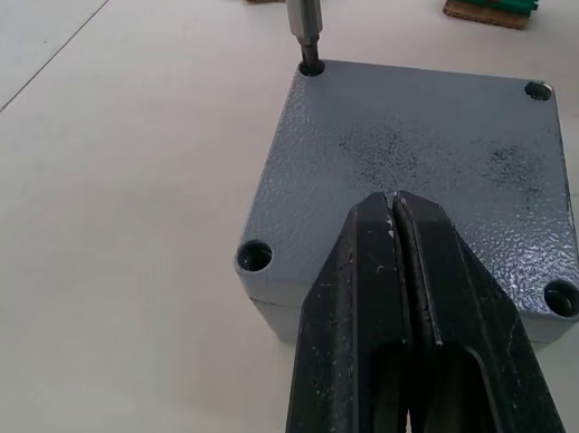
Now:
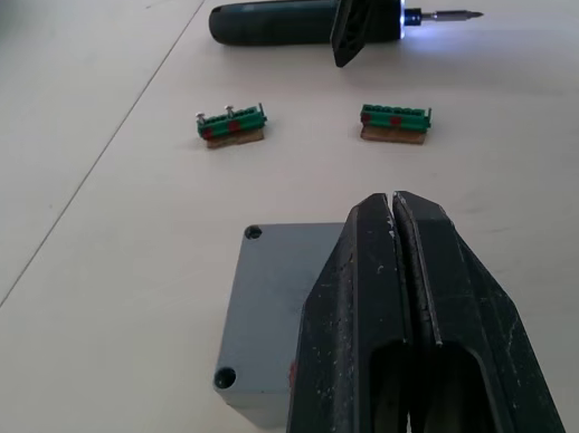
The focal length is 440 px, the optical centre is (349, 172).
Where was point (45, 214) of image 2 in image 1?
[40, 53]
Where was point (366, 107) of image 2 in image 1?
out of view
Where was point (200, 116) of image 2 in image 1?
out of view
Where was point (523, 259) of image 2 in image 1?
out of view
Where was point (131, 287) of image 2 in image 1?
[136, 147]
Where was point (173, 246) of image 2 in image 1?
[194, 106]
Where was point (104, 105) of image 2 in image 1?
out of view
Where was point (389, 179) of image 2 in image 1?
[477, 64]
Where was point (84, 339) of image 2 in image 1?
[71, 200]
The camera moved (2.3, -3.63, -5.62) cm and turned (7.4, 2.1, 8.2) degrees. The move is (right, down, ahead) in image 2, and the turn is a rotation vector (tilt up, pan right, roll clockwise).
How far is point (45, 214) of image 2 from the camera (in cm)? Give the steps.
In image 1: (40, 53)
Lens distortion: too large to triangulate
Depth by eye ≈ 27.6 cm
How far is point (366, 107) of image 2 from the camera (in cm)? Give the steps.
In image 1: out of view, so can't triangulate
Depth by eye ≈ 29.3 cm
